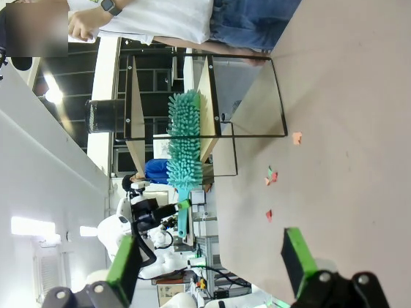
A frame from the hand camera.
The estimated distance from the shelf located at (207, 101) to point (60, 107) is 17.8 ft.
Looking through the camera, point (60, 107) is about 16.4 ft away.
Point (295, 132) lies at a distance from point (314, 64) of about 0.5 ft.
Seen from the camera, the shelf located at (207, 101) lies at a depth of 1.9 ft.
